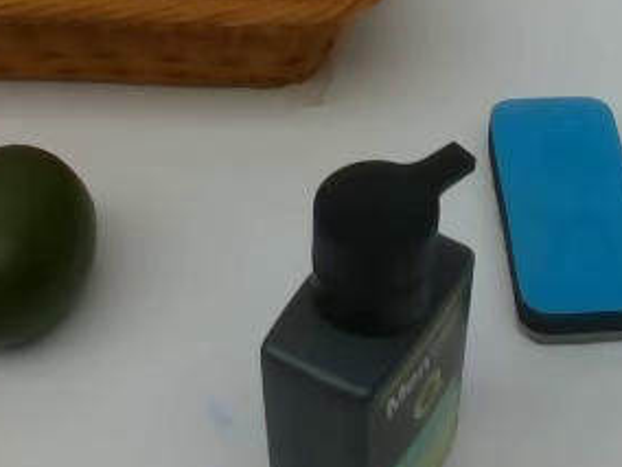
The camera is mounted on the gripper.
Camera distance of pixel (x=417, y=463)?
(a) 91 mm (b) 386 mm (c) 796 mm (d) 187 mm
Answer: b
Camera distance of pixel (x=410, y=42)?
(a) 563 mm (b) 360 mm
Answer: a
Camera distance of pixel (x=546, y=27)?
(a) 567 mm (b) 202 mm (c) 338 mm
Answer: a
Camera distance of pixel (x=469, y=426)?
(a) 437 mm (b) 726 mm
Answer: a
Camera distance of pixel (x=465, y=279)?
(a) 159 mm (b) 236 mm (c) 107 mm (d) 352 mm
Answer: d
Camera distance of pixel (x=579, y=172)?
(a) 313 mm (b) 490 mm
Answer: b
